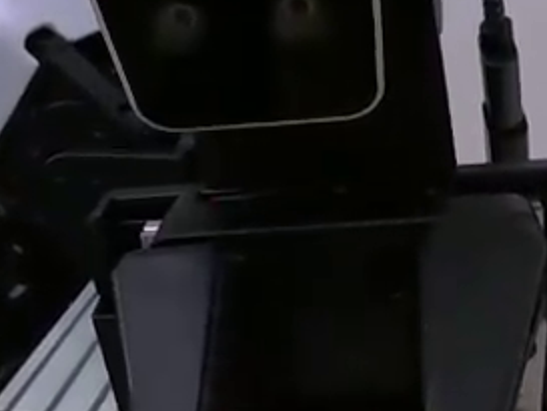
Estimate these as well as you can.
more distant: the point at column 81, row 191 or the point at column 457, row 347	the point at column 81, row 191
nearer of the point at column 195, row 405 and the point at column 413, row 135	the point at column 195, row 405
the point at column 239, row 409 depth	12.0 cm
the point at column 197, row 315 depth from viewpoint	12.8 cm
